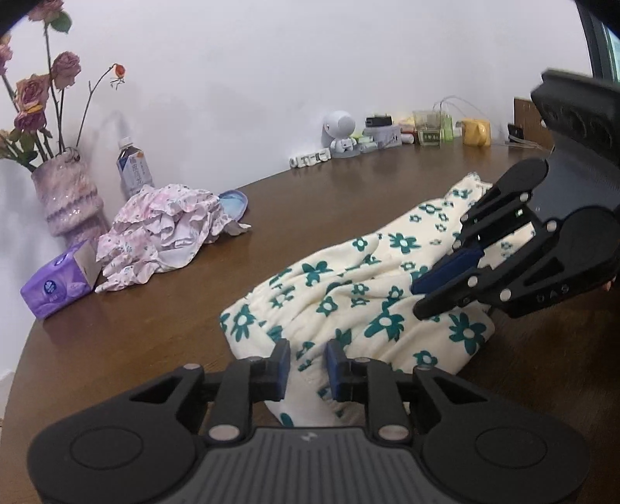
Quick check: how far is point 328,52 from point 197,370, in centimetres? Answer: 86.9 centimetres
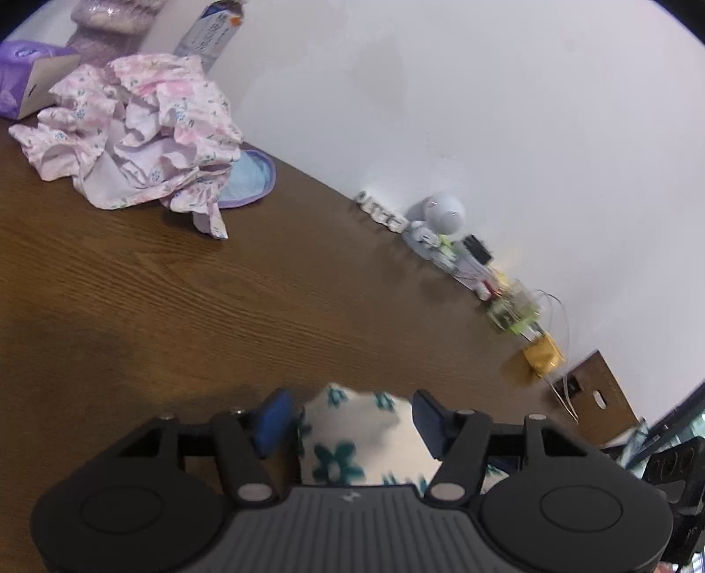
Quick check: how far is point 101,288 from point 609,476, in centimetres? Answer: 23.8 centimetres
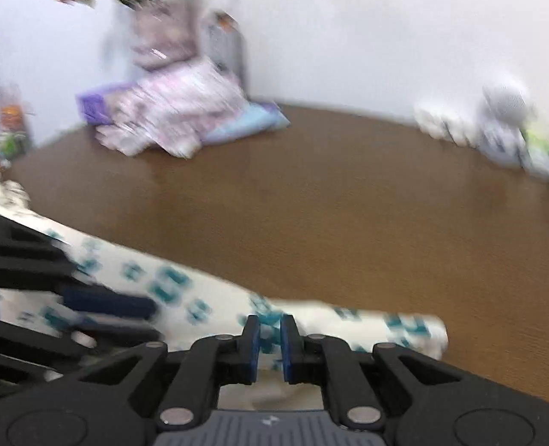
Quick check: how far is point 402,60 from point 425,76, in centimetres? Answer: 4.8 centimetres
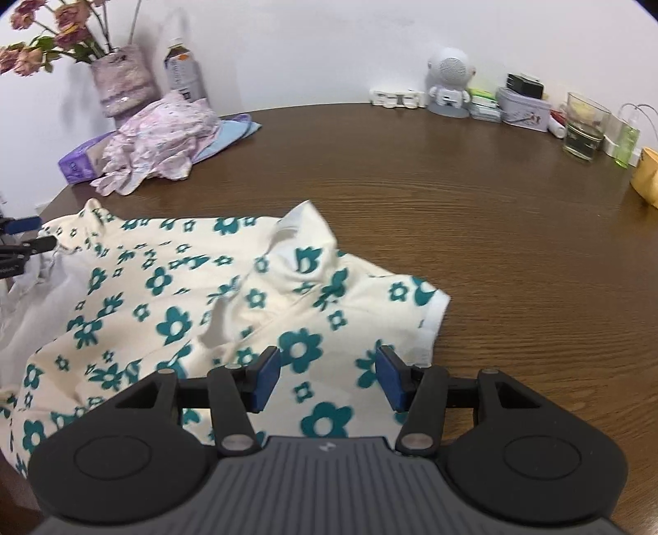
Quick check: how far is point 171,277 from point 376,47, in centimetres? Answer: 54.5 centimetres
